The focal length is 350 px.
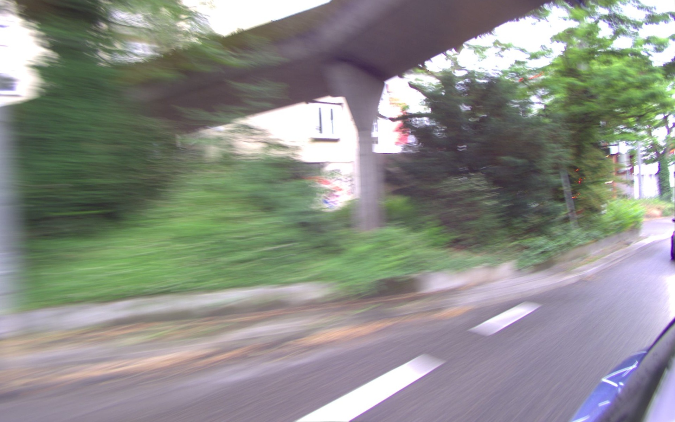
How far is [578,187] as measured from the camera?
10.7 m

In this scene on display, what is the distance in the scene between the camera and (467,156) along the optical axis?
8791mm

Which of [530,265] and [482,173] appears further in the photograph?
[482,173]

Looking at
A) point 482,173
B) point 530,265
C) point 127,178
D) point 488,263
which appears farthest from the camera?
point 482,173

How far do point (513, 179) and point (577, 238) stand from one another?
3.44 meters

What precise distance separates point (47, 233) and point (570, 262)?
9927mm

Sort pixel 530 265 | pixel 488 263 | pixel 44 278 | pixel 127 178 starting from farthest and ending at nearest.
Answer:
pixel 530 265 → pixel 488 263 → pixel 127 178 → pixel 44 278

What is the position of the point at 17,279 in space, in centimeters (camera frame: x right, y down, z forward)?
(-356, 79, 393)

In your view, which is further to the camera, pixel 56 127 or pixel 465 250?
pixel 465 250

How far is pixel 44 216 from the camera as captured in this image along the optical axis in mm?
4229

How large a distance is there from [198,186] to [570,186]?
10578 mm

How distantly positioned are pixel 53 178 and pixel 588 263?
1022 centimetres

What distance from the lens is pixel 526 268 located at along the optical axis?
7014mm

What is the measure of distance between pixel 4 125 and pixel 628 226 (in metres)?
16.2

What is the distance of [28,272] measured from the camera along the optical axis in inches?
163

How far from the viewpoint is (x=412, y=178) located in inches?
348

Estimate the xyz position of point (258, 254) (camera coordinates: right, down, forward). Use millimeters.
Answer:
(-989, 612, 4650)

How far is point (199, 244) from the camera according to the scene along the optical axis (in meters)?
4.62

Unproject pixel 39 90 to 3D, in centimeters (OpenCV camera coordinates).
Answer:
(-351, -134, 417)

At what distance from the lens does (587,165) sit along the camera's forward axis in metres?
10.3

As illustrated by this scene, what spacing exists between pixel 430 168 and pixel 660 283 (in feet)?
15.7

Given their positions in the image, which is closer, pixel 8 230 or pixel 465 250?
pixel 8 230

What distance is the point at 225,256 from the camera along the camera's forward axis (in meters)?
4.45
